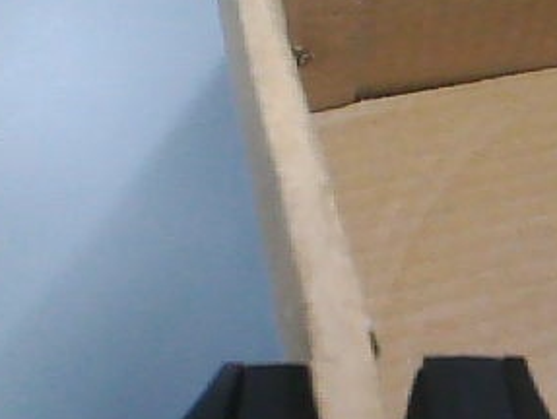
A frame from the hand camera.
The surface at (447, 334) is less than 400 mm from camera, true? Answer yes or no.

Yes

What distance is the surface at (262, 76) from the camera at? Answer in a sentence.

The camera is 110 mm from the surface at (262, 76).

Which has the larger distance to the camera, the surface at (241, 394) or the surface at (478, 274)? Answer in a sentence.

It would be the surface at (478, 274).

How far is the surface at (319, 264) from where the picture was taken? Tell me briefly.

102 mm from the camera.

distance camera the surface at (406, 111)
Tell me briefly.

Somewhere near 344 mm.

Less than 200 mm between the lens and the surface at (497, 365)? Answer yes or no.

Yes

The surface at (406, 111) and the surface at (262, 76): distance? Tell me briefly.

approx 240 mm

